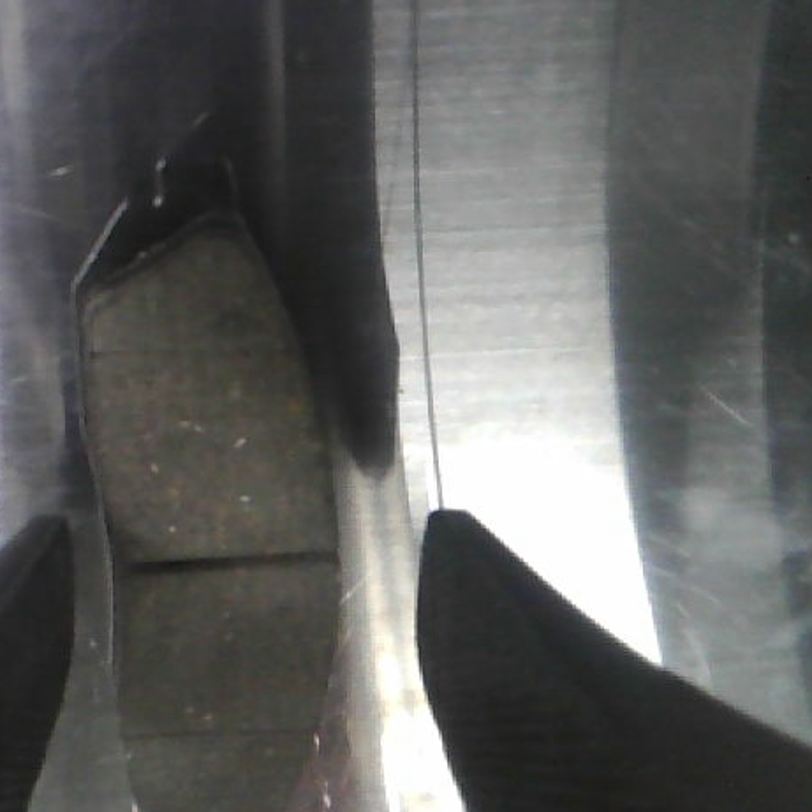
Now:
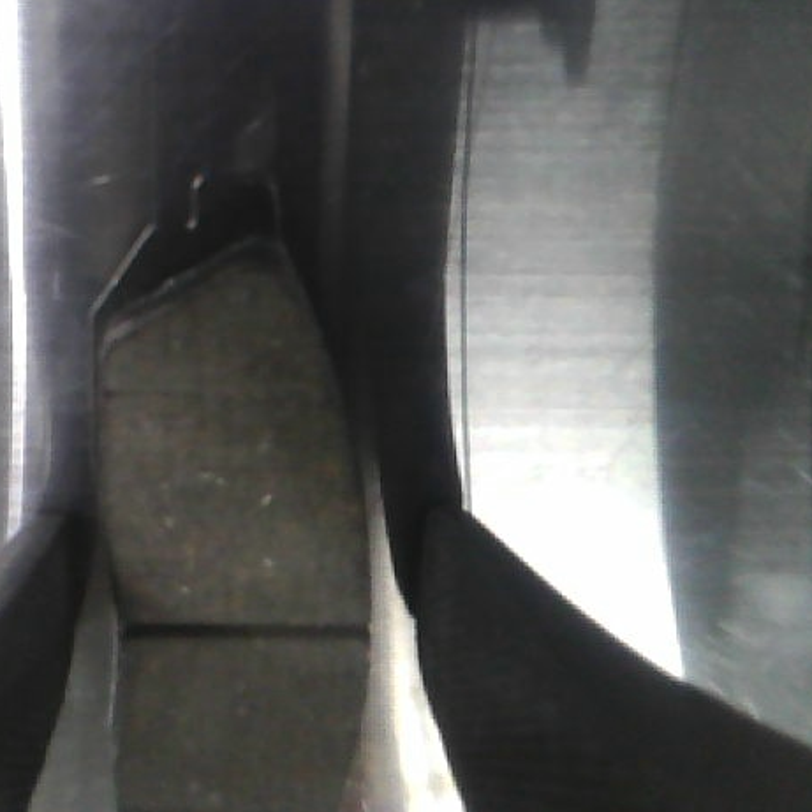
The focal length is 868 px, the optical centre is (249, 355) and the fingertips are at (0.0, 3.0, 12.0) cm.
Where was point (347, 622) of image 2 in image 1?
[319, 548]
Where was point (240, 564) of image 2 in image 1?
[221, 501]
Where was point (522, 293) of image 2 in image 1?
[454, 249]
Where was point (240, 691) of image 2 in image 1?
[226, 618]
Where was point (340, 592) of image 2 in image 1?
[311, 521]
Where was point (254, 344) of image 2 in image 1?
[221, 303]
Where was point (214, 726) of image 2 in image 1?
[204, 652]
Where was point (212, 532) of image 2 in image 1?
[193, 475]
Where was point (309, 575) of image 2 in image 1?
[282, 507]
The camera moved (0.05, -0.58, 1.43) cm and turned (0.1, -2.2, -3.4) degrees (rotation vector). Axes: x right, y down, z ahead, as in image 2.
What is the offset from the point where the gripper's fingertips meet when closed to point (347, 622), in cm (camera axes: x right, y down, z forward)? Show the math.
Same point in image 1: (319, 548)
Lens distortion: small
With the camera's turn undone = (319, 548) rotated by (-0.1, 2.2, 3.4) degrees = (341, 555)
Shift in y = 555 - 622 = -67 px
Pixels from centre = 555 - 355 = 200 px
Depth = (focal length * move down - pixels from centre * move ahead) / shift = (868 * (-0.58) - 200 * 1.43) / (-67) = (-503.44 - 286) / (-67) = -789.44 / (-67) = 11.8 cm
Right of the camera = (x - centre x) * depth / focal length = (347 - 249) * 11.8 / 868 = 1.3 cm
Down from the camera = (y - centre y) * depth / focal length = (622 - 355) * 11.8 / 868 = 3.6 cm
Offset = (right, down, depth) - fingertips = (1.3, 3.6, 11.8) - (0.0, 3.0, 12.0) = (1.3, 0.6, -0.2) cm
Would closing now pinch that exact spot? yes
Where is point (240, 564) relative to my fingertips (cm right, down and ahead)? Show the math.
Same point in image 1: (221, 501)
Lens distortion: small
With the camera's turn undone = (221, 501) rotated by (-0.1, 2.2, 3.4) degrees = (246, 502)
Shift in y = 502 - 564 = -62 px
Pixels from centre = 502 - 355 = 147 px
Depth = (focal length * move down - pixels from centre * move ahead) / shift = (868 * (-0.58) - 147 * 1.43) / (-62) = (-503.44 - 210.21) / (-62) = -713.65 / (-62) = 11.5 cm
Right of the camera = (x - centre x) * depth / focal length = (240 - 249) * 11.5 / 868 = -0.1 cm
Down from the camera = (y - centre y) * depth / focal length = (564 - 355) * 11.5 / 868 = 2.8 cm
Offset = (right, down, depth) - fingertips = (-0.1, 2.8, 11.5) - (0.0, 3.0, 12.0) = (-0.1, -0.2, -0.5) cm
Would closing now pinch that exact spot? yes
